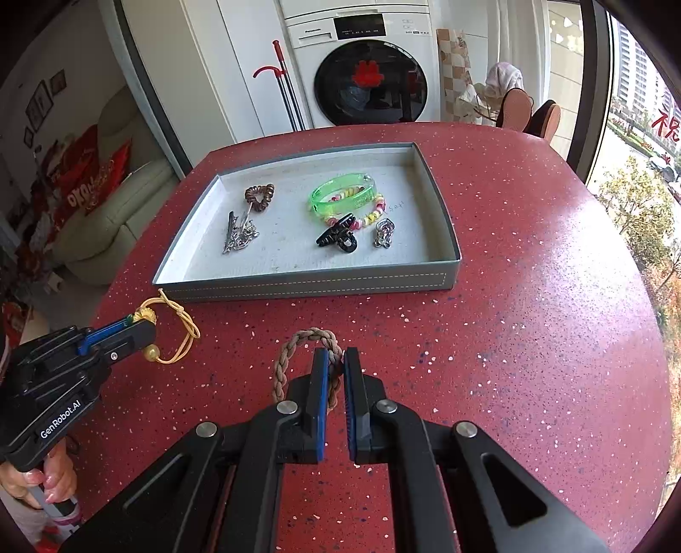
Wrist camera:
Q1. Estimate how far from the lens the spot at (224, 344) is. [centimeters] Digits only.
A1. 21.4

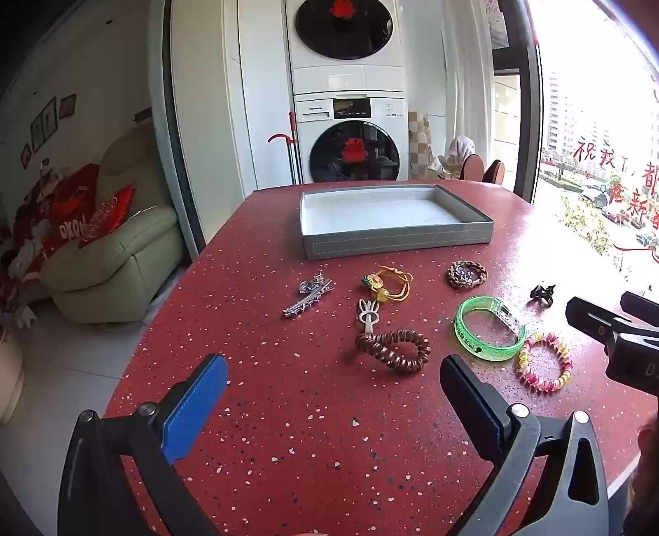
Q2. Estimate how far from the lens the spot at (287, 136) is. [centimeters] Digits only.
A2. 100.2

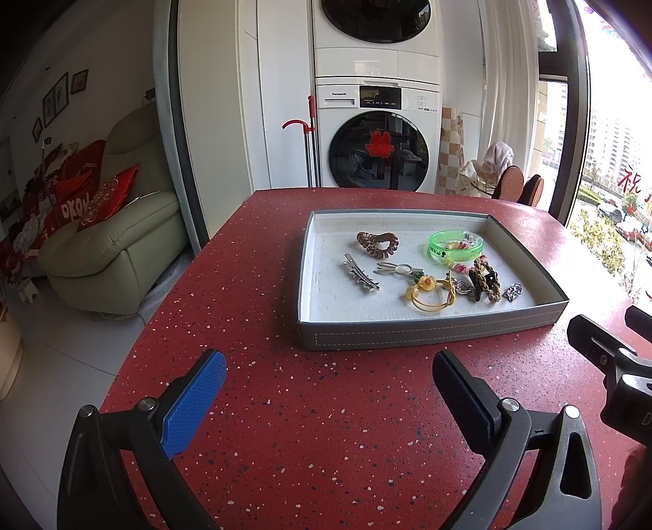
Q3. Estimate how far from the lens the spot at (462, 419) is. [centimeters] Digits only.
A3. 7.0

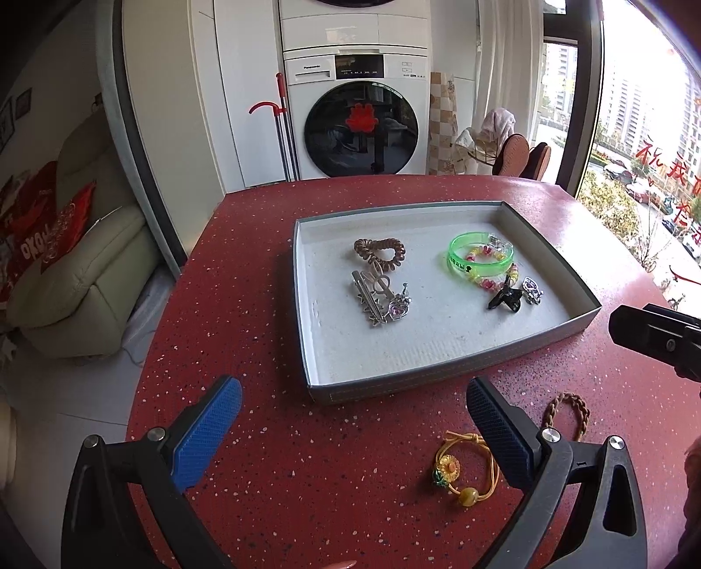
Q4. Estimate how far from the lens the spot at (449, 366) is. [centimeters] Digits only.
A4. 17.6

